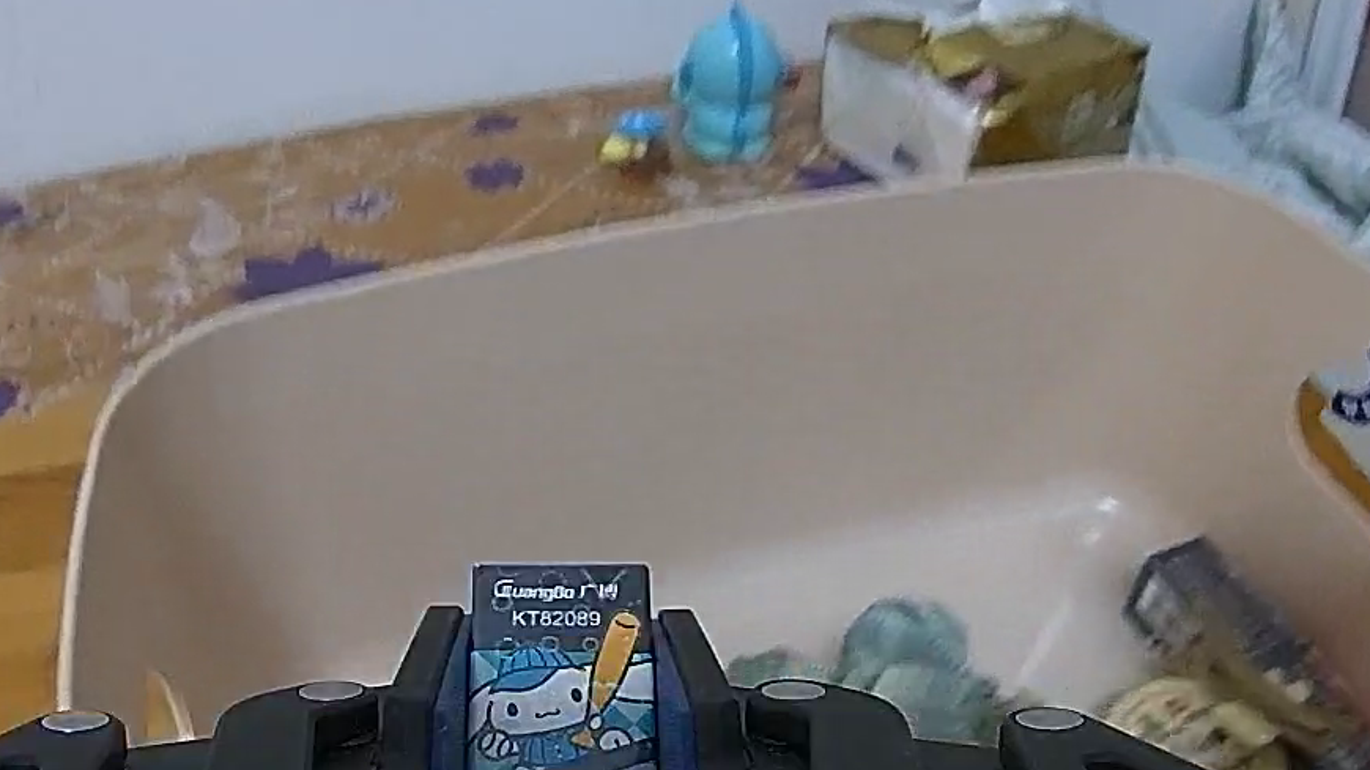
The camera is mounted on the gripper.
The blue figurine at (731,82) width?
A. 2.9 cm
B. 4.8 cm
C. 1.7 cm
B

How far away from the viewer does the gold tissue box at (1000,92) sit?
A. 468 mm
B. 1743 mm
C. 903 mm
A

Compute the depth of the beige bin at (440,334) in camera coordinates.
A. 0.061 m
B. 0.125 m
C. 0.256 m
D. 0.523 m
C

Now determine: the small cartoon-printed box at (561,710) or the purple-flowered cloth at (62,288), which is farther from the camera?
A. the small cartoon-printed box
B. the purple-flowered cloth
B

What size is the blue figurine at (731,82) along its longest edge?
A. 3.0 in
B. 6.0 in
A

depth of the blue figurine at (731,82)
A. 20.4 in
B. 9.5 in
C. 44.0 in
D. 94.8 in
A

